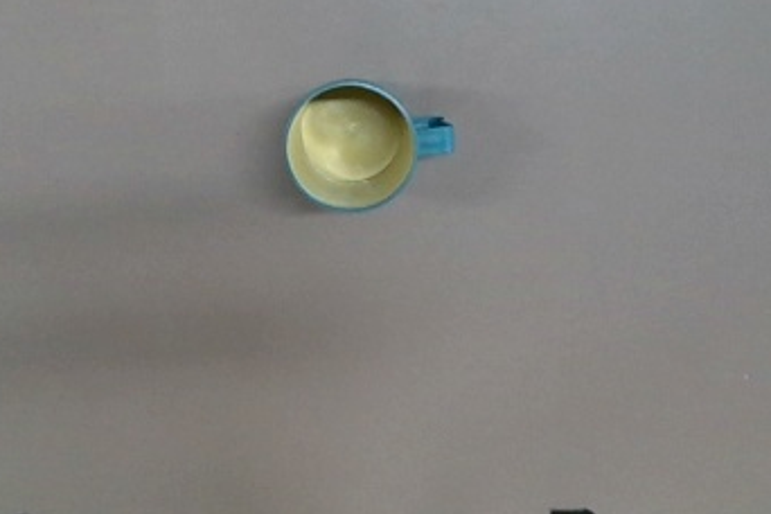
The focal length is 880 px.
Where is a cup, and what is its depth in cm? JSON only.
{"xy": [357, 145], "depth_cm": 61.8}
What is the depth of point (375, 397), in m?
0.665
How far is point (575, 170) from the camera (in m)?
0.627
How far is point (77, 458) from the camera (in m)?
0.680
